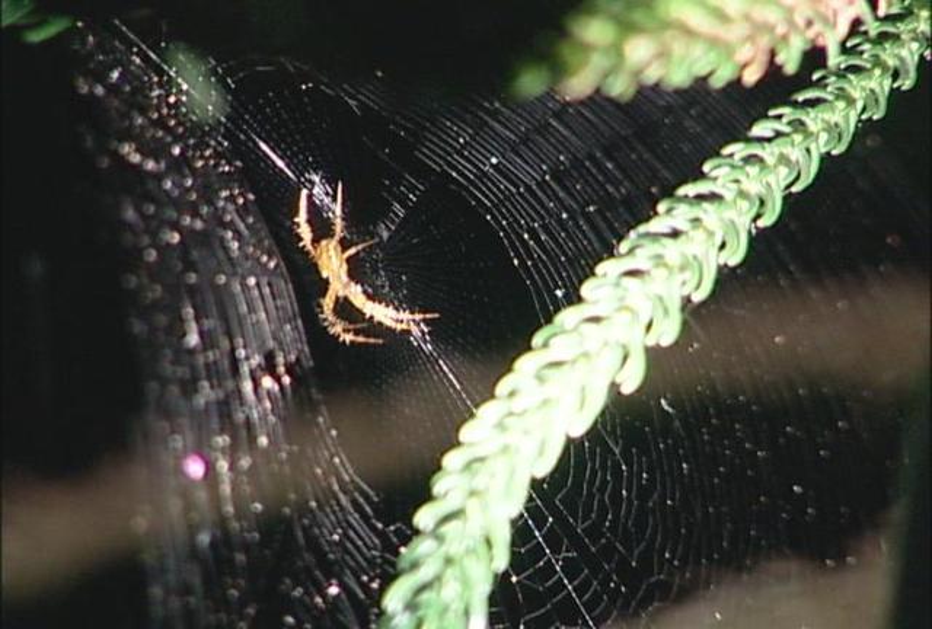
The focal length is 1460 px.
true width of the spider at pixel (344, 283) (mm): 11
the spider at pixel (344, 283) actual length (mm): 23
depth reading for the spider at pixel (344, 283) (mm): 208
